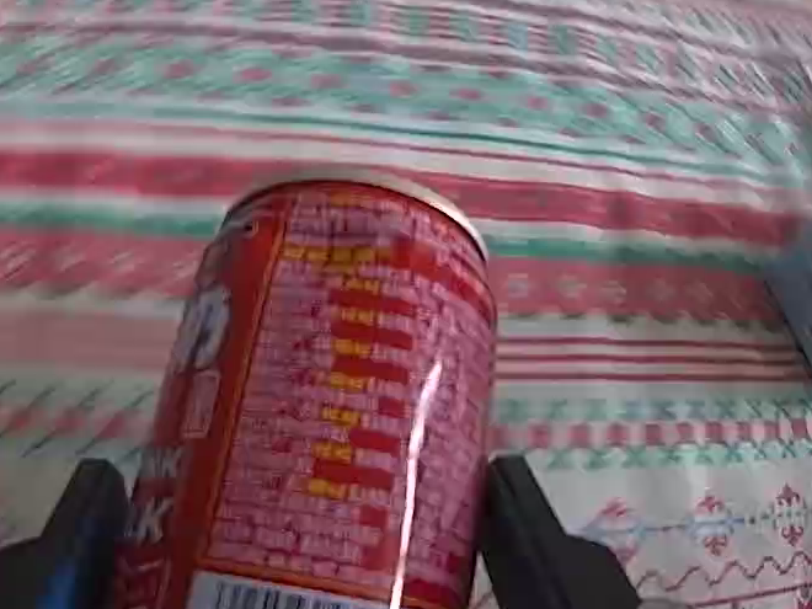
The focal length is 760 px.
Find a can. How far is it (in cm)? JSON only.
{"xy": [286, 603], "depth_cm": 7.9}
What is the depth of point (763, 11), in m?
0.267
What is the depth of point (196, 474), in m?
0.089
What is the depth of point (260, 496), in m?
0.086
